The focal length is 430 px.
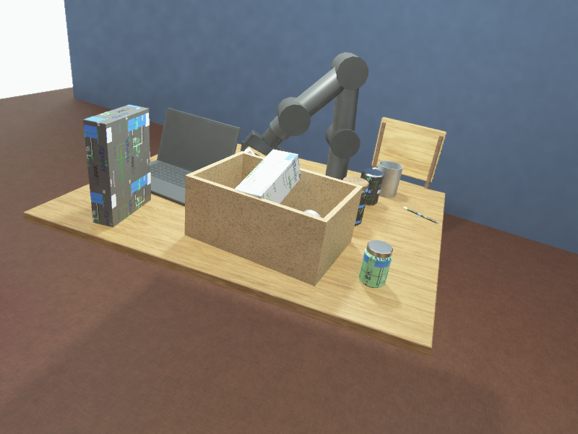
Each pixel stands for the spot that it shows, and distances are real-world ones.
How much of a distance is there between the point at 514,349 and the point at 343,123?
163.7 centimetres

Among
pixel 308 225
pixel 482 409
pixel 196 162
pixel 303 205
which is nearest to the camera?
pixel 308 225

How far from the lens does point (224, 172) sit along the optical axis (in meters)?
1.19

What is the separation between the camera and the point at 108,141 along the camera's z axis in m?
1.01

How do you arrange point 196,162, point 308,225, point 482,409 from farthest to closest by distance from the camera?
point 482,409
point 196,162
point 308,225

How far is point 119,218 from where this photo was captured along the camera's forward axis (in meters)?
1.14

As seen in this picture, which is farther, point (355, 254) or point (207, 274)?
point (355, 254)

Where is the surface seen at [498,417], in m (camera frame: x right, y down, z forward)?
(0.892, 0.853, 1.809)

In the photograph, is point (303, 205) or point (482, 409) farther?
point (482, 409)

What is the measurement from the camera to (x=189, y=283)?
2371 millimetres

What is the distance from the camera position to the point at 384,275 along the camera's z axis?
1002mm

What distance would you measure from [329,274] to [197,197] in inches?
14.91

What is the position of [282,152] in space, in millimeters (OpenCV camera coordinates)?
(-18, -166, 1104)

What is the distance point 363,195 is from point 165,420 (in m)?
1.14

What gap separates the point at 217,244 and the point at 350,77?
0.65m

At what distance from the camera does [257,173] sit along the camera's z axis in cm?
104.6

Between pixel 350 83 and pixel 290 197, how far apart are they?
1.319 feet

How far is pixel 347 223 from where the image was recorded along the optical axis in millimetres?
1096

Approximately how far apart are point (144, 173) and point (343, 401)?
1.24 metres

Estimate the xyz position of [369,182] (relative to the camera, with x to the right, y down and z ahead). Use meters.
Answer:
(0.266, -0.113, 1.403)

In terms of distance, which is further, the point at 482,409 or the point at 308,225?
the point at 482,409

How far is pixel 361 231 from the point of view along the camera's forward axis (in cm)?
126.8

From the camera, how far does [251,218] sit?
100.6 cm
